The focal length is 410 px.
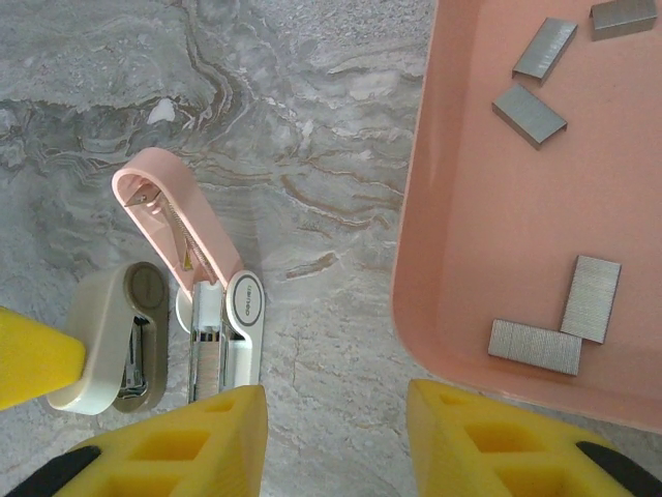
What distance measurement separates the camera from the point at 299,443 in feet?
0.502

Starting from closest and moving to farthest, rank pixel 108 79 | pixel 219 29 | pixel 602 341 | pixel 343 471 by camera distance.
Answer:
pixel 602 341, pixel 343 471, pixel 219 29, pixel 108 79

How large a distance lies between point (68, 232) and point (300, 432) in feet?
0.619

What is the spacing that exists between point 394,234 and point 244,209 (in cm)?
7.7

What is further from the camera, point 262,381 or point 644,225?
point 262,381

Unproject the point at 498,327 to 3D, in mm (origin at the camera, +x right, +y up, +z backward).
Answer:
(55, -26, -134)

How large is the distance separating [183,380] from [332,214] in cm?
10.0

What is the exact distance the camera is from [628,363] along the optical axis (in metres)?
0.122

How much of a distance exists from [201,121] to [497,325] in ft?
0.616

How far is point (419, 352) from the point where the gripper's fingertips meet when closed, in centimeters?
3.0

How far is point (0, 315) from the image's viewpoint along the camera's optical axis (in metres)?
0.125

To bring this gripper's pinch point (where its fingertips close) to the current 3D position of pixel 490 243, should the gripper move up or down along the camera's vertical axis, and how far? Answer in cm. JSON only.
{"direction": "up", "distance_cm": 3.7}

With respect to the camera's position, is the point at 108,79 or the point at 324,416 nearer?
the point at 324,416

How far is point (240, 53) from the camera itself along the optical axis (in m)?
0.235

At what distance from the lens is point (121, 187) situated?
13.5cm

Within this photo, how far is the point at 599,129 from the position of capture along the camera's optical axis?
0.146m

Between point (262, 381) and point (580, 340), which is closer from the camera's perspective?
point (580, 340)

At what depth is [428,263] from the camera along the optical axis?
5.61 inches

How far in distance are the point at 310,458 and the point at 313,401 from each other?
2.0 centimetres

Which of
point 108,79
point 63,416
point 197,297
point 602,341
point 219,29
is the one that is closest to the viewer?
point 602,341

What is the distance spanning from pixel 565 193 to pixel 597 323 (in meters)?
0.048

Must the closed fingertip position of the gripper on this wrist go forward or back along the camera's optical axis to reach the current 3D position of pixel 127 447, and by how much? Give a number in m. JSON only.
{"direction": "back", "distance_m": 0.029}

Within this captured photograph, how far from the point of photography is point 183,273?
6.37 inches

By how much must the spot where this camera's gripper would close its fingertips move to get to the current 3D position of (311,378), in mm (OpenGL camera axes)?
(-9, -16, -66)

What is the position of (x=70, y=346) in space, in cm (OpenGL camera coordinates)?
(-9.7, -3.6, -14.9)

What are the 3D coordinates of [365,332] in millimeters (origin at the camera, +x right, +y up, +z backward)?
(13, -33, -157)

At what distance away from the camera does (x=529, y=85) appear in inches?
6.33
